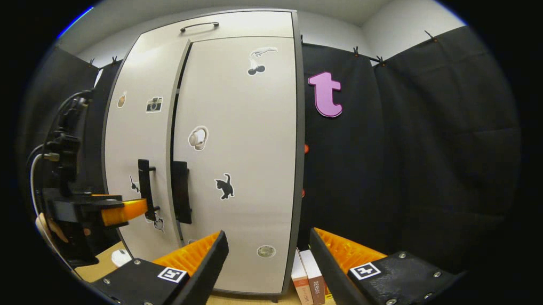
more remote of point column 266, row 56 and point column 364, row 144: Point column 364, row 144.
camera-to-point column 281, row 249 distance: 0.32 metres.
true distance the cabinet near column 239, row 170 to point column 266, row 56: 0.28 metres.
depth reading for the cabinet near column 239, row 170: 0.31 metres.
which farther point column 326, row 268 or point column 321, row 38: Point column 321, row 38.
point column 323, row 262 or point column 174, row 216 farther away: Point column 174, row 216.
